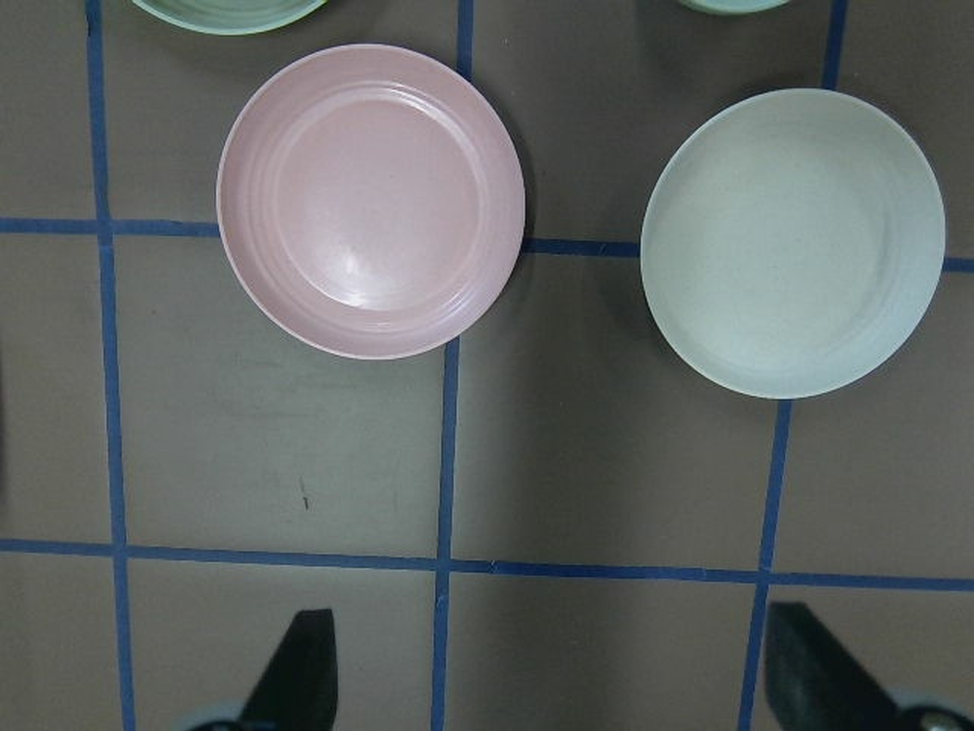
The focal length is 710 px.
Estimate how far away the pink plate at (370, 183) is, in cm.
45.5
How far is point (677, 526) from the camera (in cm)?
52.5
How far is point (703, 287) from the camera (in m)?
0.48
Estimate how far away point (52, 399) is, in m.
0.50
